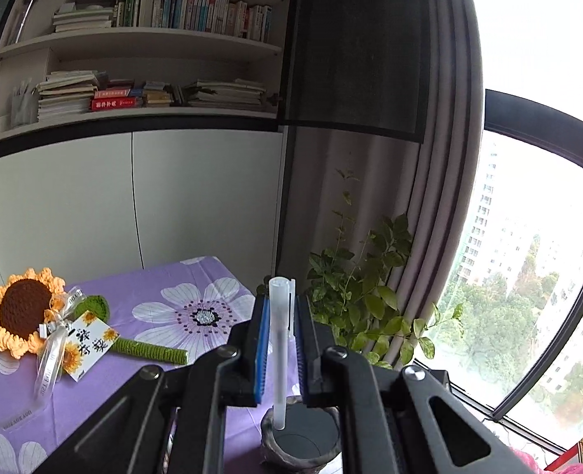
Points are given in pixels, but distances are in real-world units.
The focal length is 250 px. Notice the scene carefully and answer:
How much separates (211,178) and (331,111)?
423mm

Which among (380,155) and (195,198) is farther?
(195,198)

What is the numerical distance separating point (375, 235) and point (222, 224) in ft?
1.625

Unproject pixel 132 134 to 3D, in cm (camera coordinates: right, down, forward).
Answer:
(-42.2, -27.5, 54.0)

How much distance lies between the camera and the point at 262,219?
94.5cm

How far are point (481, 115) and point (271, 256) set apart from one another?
0.906 meters

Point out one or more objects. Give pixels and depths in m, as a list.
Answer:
- frosted white pen [277,341]: 0.122 m

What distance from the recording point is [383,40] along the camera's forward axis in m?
0.511

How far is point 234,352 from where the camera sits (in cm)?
7.8

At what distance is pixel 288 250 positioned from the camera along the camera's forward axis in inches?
42.05

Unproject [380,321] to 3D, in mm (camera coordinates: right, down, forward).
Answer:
(278, 261, 718)

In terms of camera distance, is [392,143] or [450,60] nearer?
[450,60]

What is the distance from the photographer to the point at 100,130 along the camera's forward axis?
0.484 meters

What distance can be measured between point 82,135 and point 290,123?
65.9cm

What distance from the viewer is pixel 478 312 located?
0.695 m

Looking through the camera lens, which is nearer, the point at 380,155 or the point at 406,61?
the point at 406,61

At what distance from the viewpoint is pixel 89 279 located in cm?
57.7

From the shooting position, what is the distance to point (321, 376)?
2.84 inches
